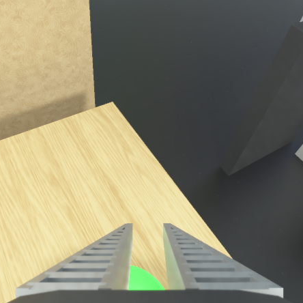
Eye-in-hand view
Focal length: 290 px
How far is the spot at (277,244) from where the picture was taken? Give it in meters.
1.472 m
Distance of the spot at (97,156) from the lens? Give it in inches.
21.8 in
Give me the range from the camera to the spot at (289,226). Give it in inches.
60.8 in
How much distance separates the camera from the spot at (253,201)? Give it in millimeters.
1610 mm
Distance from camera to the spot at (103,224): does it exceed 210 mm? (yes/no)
Yes
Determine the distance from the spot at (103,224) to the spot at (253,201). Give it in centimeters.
131.3 cm
